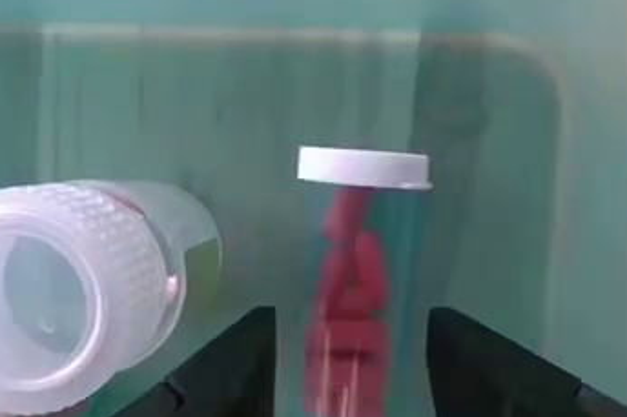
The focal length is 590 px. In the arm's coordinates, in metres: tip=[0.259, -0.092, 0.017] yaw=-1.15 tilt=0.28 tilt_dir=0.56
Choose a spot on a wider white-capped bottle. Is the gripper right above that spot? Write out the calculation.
Wider white-capped bottle: at (51, 292)
Where the gripper would land: (357, 307)
Offset right in the image ≈ -0.046 m
Offset up in the image ≈ 0.012 m
Image right, in the arm's axes = (cos(yaw), sin(yaw)) = (cos(-1.15), sin(-1.15)) = (0.408, -0.913)
Image up, in the arm's axes = (-sin(yaw), cos(yaw)) = (0.913, 0.408)
Move = offset right · image right + offset up · image up = -0.046 · (0.408, -0.913) + 0.012 · (0.913, 0.408) = (-0.008, 0.047) m
New position = tip + move = (0.259, -0.092) + (-0.008, 0.047) = (0.251, -0.045) m
Distance to move = √((-0.008)² + 0.047²) = 0.048 m
Lined up (within 0.02 m)? 0.048 ≥ 0.02, so no
